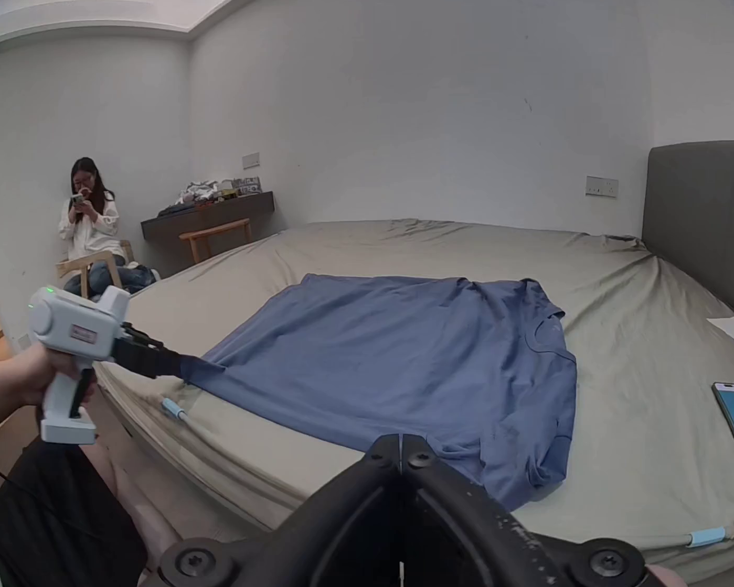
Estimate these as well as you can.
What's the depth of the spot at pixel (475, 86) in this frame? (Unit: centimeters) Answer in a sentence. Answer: The camera's distance to the spot at pixel (475, 86) comes out to 119.8 centimetres.
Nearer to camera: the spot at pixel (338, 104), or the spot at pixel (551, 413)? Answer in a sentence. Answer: Measured from the camera, the closer of the spot at pixel (338, 104) and the spot at pixel (551, 413) is the spot at pixel (551, 413).
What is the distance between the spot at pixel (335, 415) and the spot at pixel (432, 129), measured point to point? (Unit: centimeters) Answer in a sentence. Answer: Measured in 3D, the distance from the spot at pixel (335, 415) to the spot at pixel (432, 129) is 149.1 centimetres.
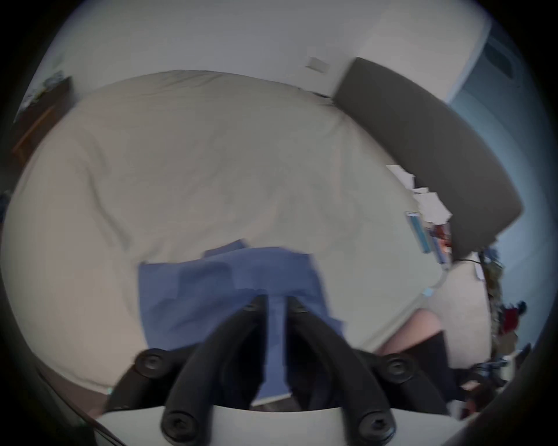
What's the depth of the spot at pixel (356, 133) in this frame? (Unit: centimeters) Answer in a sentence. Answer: The camera's distance to the spot at pixel (356, 133) comes out to 71.6 centimetres.
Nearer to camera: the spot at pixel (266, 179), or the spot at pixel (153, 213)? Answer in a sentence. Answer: Measured from the camera, the closer of the spot at pixel (266, 179) and the spot at pixel (153, 213) is the spot at pixel (153, 213).
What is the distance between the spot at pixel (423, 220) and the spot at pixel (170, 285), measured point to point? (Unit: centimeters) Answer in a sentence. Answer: Measured in 3D, the distance from the spot at pixel (423, 220) to the spot at pixel (170, 285) is 78.6 centimetres.
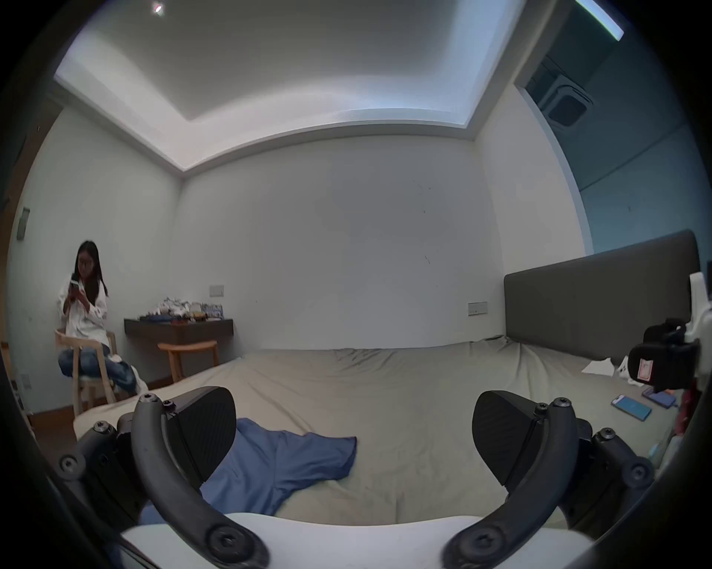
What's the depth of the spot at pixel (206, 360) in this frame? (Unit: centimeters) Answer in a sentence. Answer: The camera's distance to the spot at pixel (206, 360) comes out to 119.1 centimetres.
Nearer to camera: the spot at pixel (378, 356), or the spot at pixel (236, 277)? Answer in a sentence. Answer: Measured from the camera, the closer of the spot at pixel (378, 356) and the spot at pixel (236, 277) is the spot at pixel (378, 356).
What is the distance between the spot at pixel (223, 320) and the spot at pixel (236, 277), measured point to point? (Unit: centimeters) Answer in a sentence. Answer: Measured in 3D, the distance from the spot at pixel (223, 320) to the spot at pixel (236, 277) is 38.0 centimetres.
